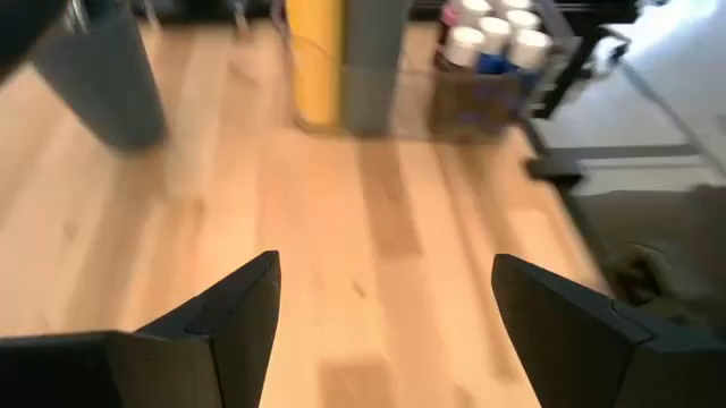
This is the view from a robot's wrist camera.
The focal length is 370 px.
From where this photo was taken, how far away is the spot at (95, 164)? Measure in centimetres. A rough figure will do. -> around 34 cm
What distance is the spot at (55, 298) from the camera at? Measure in centimetres. A rough figure will do. -> around 26 cm
Give me the range from the camera to the spot at (513, 286). Measure in centimetres. A rough figure will do. -> around 9 cm
the depth at the spot at (42, 173)? Measure in centimetres. A rough figure will do. -> around 33 cm
depth check: the spot at (464, 343) vs the spot at (304, 45), which is farther -> the spot at (304, 45)
From where this photo was taken, how far away is the spot at (340, 338)? Measure in centimetres. A rough figure will do. -> around 26 cm
